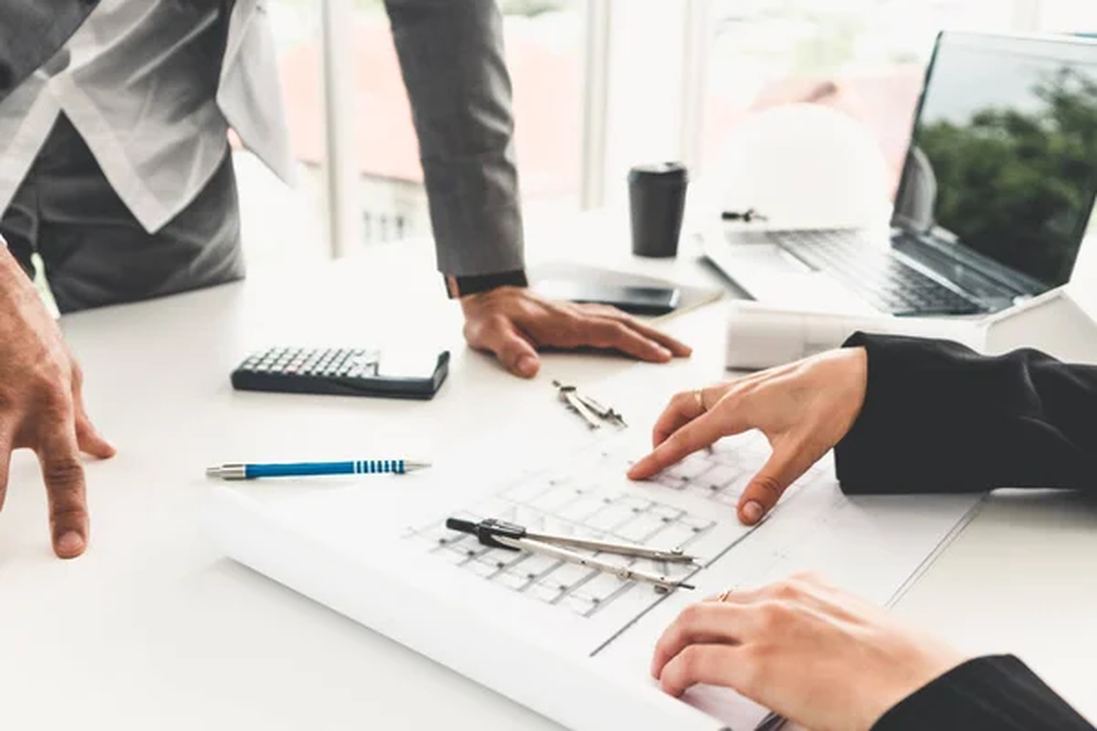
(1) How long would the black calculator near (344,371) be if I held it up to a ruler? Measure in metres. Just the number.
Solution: 0.17
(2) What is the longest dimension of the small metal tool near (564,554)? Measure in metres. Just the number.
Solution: 0.16
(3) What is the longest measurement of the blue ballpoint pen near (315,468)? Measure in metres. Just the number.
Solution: 0.15
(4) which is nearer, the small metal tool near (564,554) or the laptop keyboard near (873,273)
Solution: small metal tool
